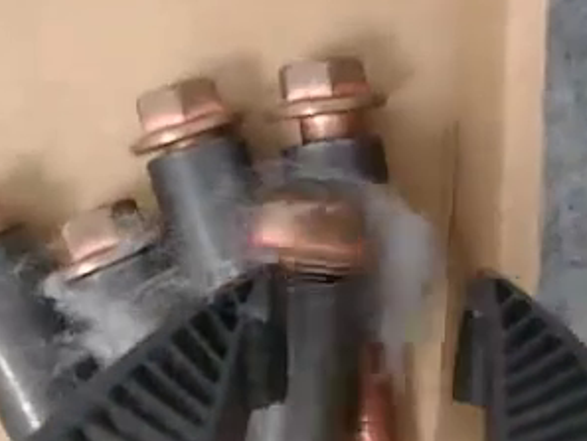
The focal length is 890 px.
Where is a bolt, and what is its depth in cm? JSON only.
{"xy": [180, 111], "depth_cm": 15.0}
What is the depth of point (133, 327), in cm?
14.7
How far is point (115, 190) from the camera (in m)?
0.167
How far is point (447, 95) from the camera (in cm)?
17.1
